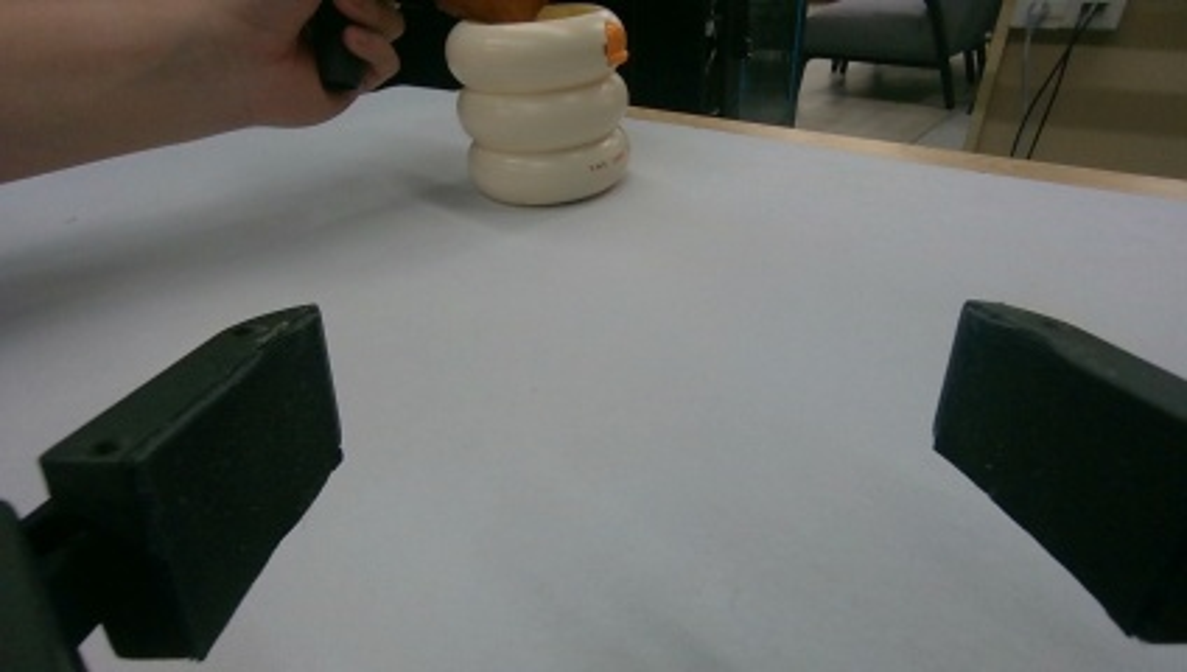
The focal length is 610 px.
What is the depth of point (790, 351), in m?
0.230
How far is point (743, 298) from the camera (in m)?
0.264
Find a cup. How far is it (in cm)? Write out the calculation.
Location: (547, 107)
Opposite edges: (460, 121), (625, 93)
Size in pixels = sqrt((625 - 460)**2 + (121 - 93)**2) = 167 px
True size ~ 9.8 cm
Depth = focal length * true size / size in pixels = 610 * 9.8 / 167 = 35.8 cm
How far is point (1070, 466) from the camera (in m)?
0.071
